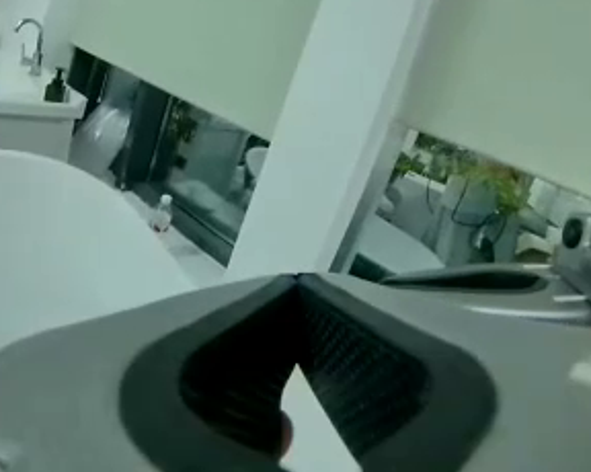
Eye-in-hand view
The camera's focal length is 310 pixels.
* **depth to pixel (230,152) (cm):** 135.5
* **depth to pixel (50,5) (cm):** 107.9
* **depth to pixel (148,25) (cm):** 96.6
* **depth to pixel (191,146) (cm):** 144.1
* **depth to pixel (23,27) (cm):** 102.0
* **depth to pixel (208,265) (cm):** 118.2
